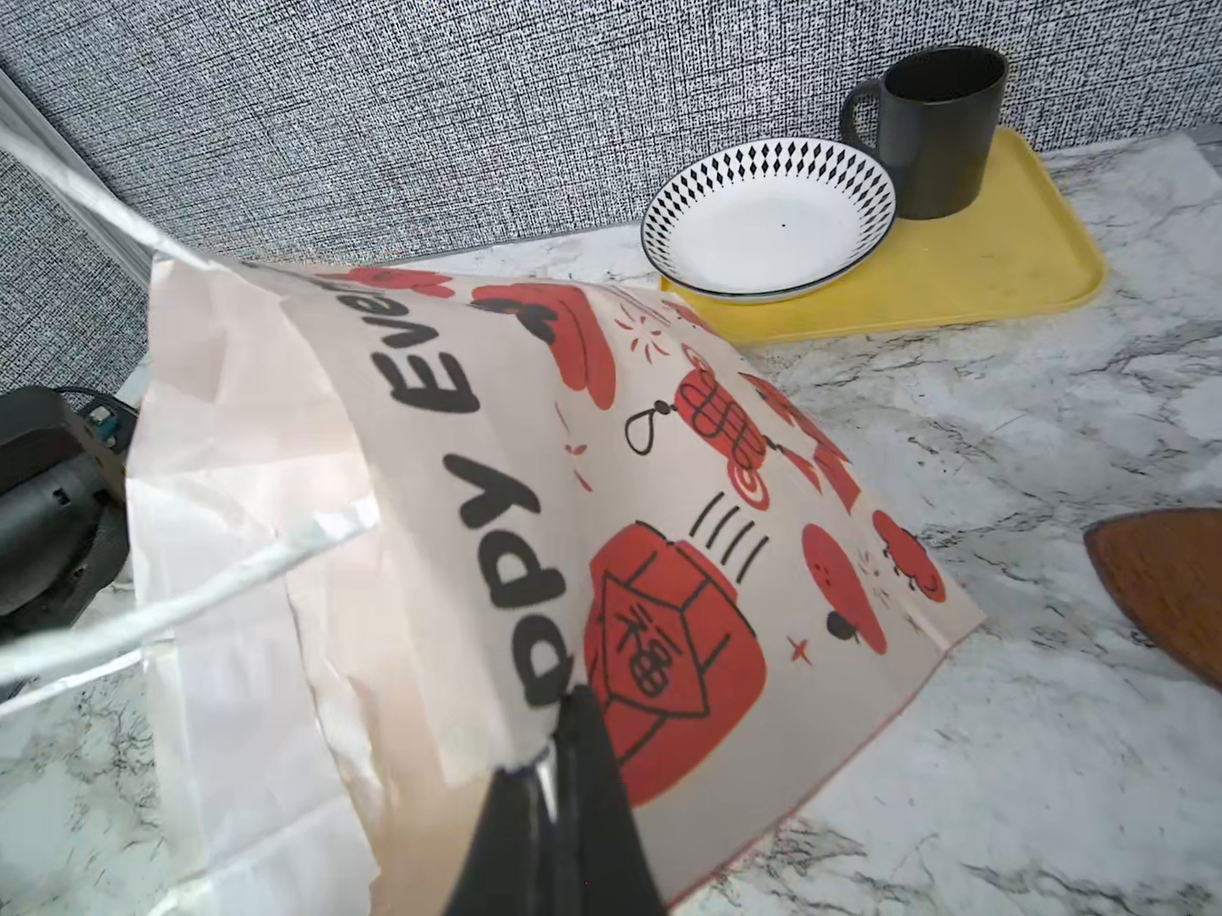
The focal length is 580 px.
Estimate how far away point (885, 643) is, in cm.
16.1
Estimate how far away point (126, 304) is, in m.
0.838
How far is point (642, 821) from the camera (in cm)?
9.7
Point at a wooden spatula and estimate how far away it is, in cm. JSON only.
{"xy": [1220, 557], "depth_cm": 29.5}
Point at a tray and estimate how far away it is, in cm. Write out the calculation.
Pixel: (1000, 261)
Edges: (756, 344), (1067, 204)
Size in pixels = √((1067 - 756)² + (344 - 204)²) = 341 px
Real size ≈ 26.2 cm
Distance from the camera = focal length · real size / size in pixels = 580 · 26.2 / 341 = 44.6 cm
